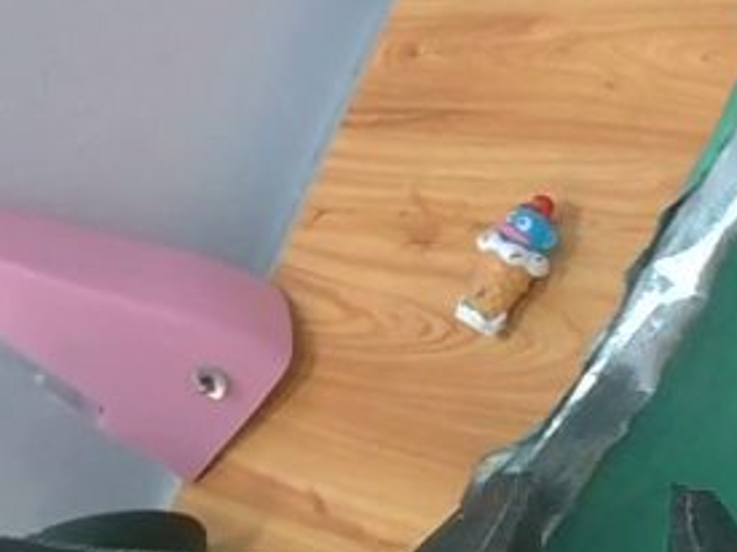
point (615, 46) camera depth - 0.670 metres
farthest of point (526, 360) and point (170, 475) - point (170, 475)
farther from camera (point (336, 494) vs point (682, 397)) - point (336, 494)
